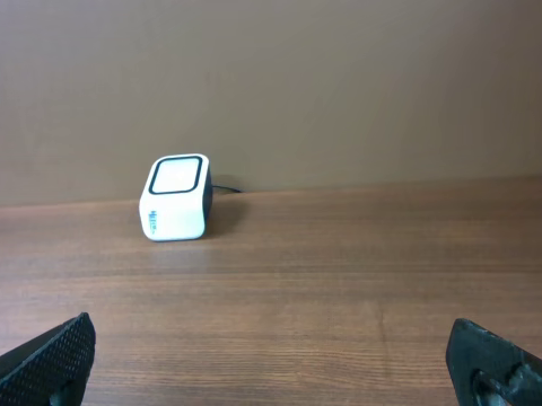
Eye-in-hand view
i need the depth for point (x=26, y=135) Looks like 0.638m.
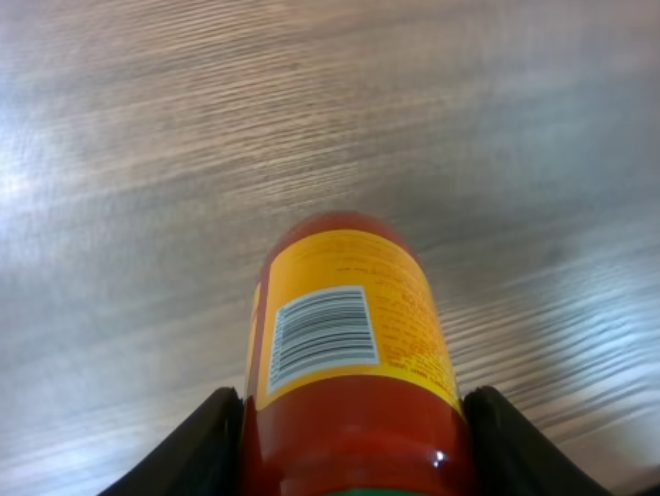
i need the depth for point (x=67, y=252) Looks like 0.258m.
